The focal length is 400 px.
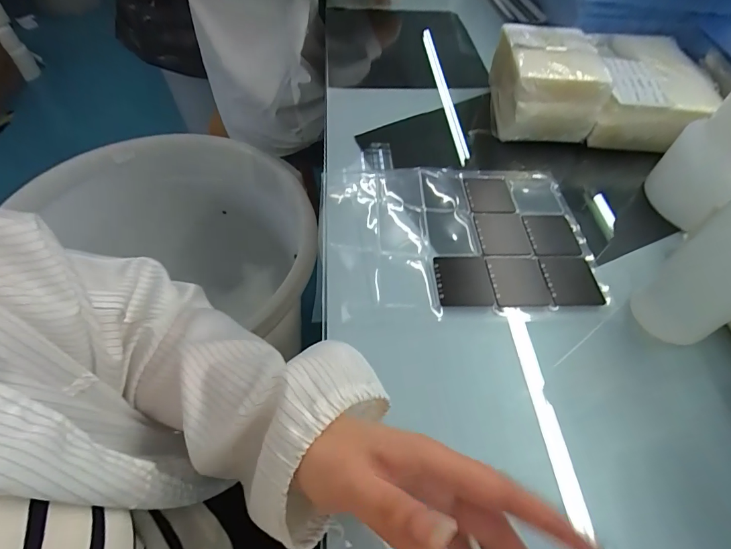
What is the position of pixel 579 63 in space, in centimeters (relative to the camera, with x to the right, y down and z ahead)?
(24.6, -24.2, 45.7)

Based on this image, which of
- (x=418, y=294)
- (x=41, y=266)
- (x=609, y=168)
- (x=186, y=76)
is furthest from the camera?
(x=186, y=76)

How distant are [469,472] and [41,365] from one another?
0.793 feet

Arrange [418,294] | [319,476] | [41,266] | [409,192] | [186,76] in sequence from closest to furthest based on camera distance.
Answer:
[319,476] < [41,266] < [418,294] < [409,192] < [186,76]

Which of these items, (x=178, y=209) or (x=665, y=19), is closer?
(x=665, y=19)

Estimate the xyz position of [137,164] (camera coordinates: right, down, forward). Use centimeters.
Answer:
(-45.0, -21.8, 78.5)

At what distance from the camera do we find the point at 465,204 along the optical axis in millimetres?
430

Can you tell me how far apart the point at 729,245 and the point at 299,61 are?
2.288ft

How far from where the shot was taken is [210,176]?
795mm

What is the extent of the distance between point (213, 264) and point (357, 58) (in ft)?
1.762

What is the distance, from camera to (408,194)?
0.418 metres

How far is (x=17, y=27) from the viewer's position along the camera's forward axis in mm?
2016

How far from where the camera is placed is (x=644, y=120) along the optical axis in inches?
18.23

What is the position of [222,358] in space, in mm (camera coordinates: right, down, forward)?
(-103, 60, 287)

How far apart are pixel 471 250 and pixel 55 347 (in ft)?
1.090

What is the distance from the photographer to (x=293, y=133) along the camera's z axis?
83.5 cm

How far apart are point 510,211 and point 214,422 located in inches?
13.63

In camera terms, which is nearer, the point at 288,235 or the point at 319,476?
the point at 319,476

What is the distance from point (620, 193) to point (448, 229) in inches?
10.34

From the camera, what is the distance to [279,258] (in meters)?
0.903

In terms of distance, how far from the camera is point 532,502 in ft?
0.621

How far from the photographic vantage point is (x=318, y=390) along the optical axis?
0.226 metres

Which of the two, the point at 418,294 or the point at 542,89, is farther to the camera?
the point at 542,89
